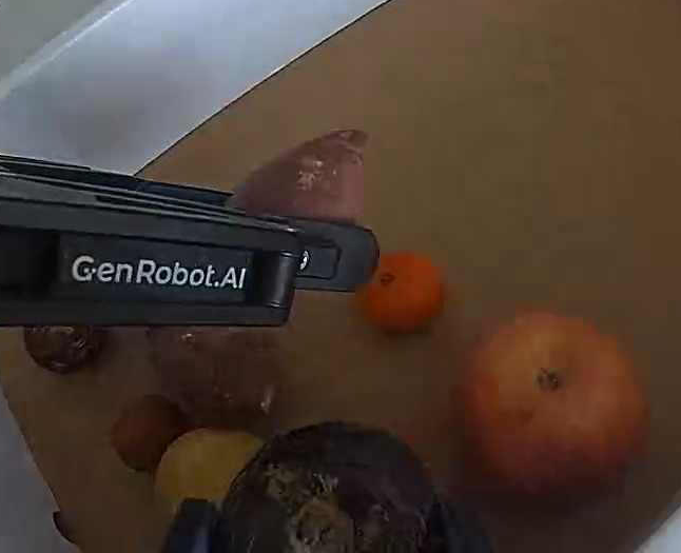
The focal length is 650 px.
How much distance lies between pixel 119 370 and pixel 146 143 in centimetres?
12.4

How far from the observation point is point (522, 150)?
29.4 centimetres

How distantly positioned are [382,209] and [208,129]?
0.115 metres

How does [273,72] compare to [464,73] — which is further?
[273,72]

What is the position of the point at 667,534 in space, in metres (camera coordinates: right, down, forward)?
(0.073, 0.055, 0.122)

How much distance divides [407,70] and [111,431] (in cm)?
23.2

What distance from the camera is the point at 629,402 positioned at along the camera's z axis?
17.8 cm

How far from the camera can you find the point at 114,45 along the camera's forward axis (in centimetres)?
27.7

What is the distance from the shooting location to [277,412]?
25.6cm

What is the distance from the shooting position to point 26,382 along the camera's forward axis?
29.0 centimetres

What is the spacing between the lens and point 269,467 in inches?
4.30

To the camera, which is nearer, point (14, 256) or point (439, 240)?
point (14, 256)

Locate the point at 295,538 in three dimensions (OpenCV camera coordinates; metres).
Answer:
(-0.007, 0.042, 0.097)

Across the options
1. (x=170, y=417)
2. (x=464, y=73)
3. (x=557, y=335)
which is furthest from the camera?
(x=464, y=73)

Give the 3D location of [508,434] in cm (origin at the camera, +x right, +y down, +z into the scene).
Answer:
(5.1, 4.6, 18.5)

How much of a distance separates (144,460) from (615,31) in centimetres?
32.3

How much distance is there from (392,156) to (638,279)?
0.127 m

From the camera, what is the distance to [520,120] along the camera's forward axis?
303 mm

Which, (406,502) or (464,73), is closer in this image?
(406,502)

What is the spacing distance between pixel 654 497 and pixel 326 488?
0.542 ft

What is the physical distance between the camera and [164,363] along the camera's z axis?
0.246 m

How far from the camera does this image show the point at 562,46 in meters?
0.323

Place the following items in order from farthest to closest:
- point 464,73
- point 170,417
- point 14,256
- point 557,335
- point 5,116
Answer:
point 464,73
point 5,116
point 170,417
point 557,335
point 14,256
